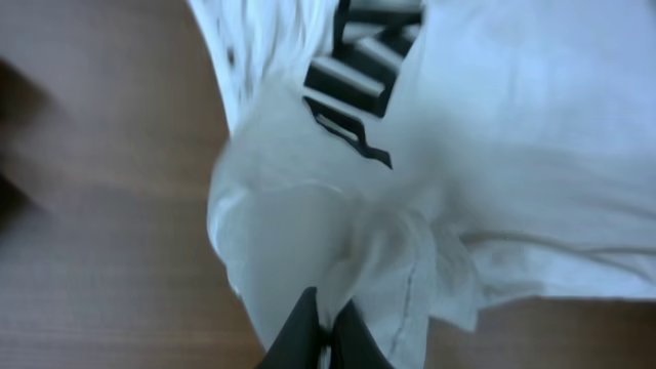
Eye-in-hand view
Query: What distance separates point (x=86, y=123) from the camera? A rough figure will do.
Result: Approx. 26 cm.
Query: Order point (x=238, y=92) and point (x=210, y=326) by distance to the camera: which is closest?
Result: Point (x=238, y=92).
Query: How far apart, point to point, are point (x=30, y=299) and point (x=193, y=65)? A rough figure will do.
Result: Approx. 24 cm.
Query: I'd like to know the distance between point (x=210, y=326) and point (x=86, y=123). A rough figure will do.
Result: Approx. 21 cm.
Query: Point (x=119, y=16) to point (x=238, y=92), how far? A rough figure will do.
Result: Approx. 10 cm.
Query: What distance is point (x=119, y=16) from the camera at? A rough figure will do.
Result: Approx. 25 cm.
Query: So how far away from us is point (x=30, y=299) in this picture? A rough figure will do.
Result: Approx. 27 cm.
